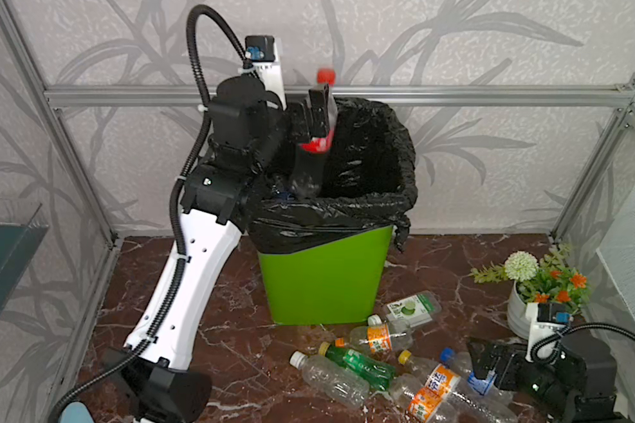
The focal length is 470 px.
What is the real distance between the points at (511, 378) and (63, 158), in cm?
101.4
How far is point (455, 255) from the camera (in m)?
1.207
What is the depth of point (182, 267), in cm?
53.5
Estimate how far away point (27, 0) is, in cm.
84.4
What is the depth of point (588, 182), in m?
1.131
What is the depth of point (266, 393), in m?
0.957
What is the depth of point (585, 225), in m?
1.196
